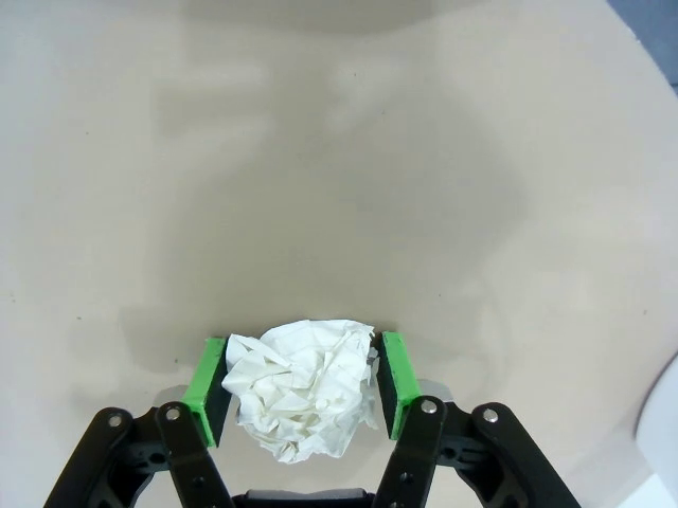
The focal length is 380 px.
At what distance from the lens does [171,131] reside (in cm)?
10.8

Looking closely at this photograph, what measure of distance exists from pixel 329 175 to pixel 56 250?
0.352 ft

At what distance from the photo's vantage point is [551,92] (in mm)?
113

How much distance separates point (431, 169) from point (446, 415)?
77 millimetres

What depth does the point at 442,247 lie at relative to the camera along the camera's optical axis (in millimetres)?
135

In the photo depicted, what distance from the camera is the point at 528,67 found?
0.109 m

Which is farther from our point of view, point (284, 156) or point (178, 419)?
point (284, 156)

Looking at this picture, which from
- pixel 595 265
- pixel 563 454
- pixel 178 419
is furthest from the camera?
pixel 563 454

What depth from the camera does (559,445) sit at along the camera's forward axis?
0.206 metres

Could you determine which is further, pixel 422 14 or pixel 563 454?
pixel 563 454

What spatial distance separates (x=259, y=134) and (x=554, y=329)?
0.151 metres

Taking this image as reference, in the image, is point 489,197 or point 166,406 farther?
point 489,197

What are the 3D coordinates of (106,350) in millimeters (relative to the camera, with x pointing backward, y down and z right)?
(-140, 37, -99)

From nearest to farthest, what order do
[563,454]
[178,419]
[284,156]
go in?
[178,419]
[284,156]
[563,454]

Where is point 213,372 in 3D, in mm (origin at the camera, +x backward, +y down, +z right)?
(-119, 36, -41)

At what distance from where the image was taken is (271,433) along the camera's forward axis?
4.86 inches

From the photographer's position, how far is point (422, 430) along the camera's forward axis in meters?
0.093

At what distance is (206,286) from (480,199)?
102 mm

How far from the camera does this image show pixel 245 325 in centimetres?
14.1

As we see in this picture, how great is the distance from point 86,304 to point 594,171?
0.687 ft

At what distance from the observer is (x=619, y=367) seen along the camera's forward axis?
181mm

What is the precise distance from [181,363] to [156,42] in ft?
0.395

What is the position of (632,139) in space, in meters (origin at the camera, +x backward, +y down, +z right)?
(-0.123, -0.052, 0.123)
